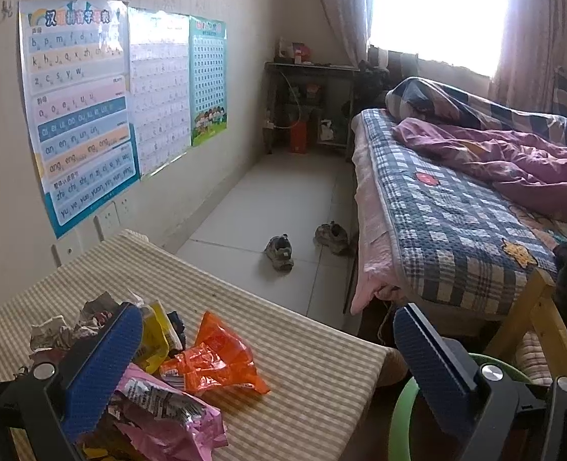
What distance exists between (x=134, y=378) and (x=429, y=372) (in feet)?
0.83

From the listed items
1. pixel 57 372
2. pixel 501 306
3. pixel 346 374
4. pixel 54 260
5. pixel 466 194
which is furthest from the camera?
pixel 466 194

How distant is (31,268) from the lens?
555 mm

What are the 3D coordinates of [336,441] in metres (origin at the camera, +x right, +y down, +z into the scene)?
(0.058, 0.224, 0.272)

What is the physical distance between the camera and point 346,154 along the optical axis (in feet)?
7.82

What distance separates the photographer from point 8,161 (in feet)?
1.47

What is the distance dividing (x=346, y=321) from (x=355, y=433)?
28.25 inches

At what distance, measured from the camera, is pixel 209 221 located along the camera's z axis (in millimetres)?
1507

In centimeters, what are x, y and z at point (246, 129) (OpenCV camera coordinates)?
(-23.9, -65.7, 193.2)

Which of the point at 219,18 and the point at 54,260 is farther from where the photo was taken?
the point at 219,18

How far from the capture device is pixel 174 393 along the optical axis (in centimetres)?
24.0

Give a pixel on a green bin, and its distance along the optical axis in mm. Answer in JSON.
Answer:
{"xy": [402, 436], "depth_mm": 236}

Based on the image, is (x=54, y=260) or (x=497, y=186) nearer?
(x=54, y=260)

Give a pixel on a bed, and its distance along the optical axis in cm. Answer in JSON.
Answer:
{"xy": [470, 204], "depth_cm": 69.8}

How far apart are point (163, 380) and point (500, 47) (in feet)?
10.23

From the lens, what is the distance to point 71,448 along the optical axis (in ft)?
0.13

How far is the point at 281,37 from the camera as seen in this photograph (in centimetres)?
228.1

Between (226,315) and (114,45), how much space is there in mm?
800

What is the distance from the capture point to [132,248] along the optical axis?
539 mm
